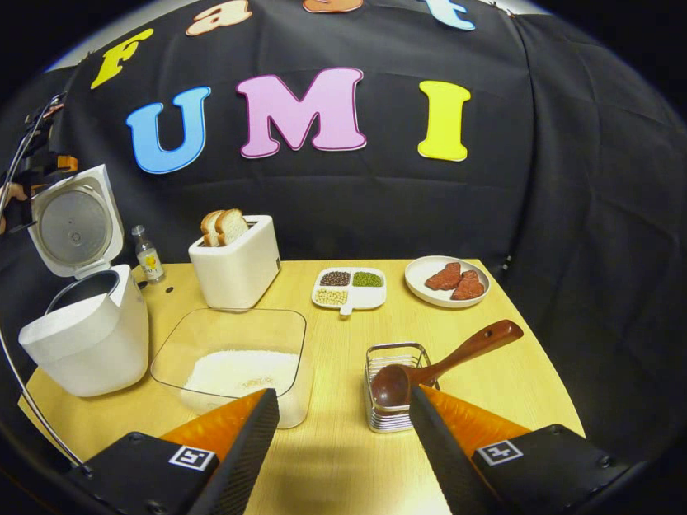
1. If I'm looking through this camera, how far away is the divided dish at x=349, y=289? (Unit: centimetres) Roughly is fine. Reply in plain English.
The distance between the lens and the divided dish at x=349, y=289 is 57 cm.
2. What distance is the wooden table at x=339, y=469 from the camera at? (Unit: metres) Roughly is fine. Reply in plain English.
The depth of the wooden table at x=339, y=469 is 0.22 m.
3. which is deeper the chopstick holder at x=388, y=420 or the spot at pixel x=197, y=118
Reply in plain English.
Comparing the spot at pixel x=197, y=118 and the chopstick holder at x=388, y=420, the more distant object is the spot at pixel x=197, y=118.
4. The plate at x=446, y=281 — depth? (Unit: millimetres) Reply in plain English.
The plate at x=446, y=281 sits 563 mm from the camera.
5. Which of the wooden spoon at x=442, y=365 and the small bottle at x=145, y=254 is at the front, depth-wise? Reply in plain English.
Of the wooden spoon at x=442, y=365 and the small bottle at x=145, y=254, the lower depth value goes to the wooden spoon.
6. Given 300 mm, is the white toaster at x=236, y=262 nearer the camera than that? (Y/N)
N
